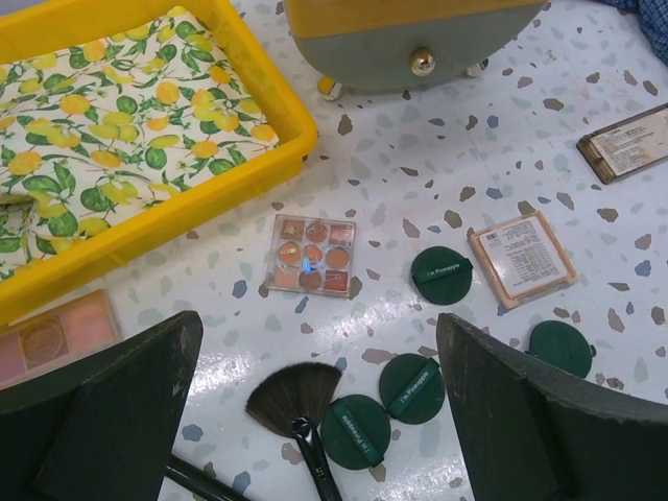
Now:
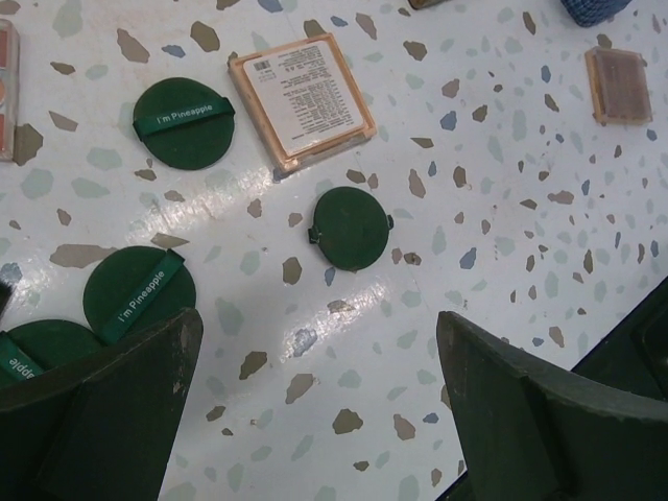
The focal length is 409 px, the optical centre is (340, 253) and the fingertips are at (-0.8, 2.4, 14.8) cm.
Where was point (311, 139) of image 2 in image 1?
[527, 285]
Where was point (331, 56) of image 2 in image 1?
[540, 227]
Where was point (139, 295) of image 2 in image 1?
[412, 386]
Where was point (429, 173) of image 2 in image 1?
[627, 312]
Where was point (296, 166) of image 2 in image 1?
[516, 304]
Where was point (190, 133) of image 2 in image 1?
[444, 281]
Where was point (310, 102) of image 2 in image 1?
[525, 259]
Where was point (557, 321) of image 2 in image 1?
out of view
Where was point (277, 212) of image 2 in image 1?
[501, 336]
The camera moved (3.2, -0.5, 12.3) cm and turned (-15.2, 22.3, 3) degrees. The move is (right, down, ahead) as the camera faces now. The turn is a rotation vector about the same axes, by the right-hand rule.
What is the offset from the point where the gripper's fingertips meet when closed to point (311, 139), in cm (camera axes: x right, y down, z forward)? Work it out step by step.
Match in image 1: (527, 285)
Lens distortion: small
With the camera's turn undone = (527, 285) rotated by (15.2, -22.3, -3) degrees = (356, 171)
Shift in x = 356 − 311 = 45 px
Pixels from centre = 356 − 340 = 16 px
Depth = (focal length × move right − pixels from centre × move ahead) ÷ shift = (409 × 3.2 − 16 × 12.3) ÷ 45 = (1308.8 − 196.8) ÷ 45 = 1112 ÷ 45 = 24.7 cm
Right of the camera = (x − centre x) × depth ÷ focal length = (311 − 340) × 24.7 ÷ 409 = -1.8 cm
Down from the camera = (y − centre y) × depth ÷ focal length = (139 − 253) × 24.7 ÷ 409 = -6.9 cm
Offset = (right, down, depth) − fingertips = (-1.8, -6.9, 24.7) − (-0.8, 2.4, 14.8) = (-1.0, -9.3, 9.9) cm
If I closed now, would that point be between the fingertips? no
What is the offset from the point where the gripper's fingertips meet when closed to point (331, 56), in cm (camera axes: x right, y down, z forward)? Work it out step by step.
Match in image 1: (540, 227)
Lens distortion: small
With the camera's turn undone = (540, 227) rotated by (15.2, -22.3, -3) degrees = (367, 115)
Shift in y = 115 − 56 = 59 px
Pixels from centre = 115 − 253 = -138 px
Depth = (focal length × move down − pixels from centre × move ahead) ÷ shift = (409 × (-0.5) − (-138) × 12.3) ÷ 59 = (-204.5 − (-1697.4)) ÷ 59 = 1492.9 ÷ 59 = 25.3 cm
Right of the camera ≈ -0.6 cm
Down from the camera ≈ -12.4 cm
Offset = (right, down, depth) − fingertips = (-0.6, -12.4, 25.3) − (-0.8, 2.4, 14.8) = (0.2, -14.8, 10.5) cm
If I closed now, would that point be between the fingertips? no
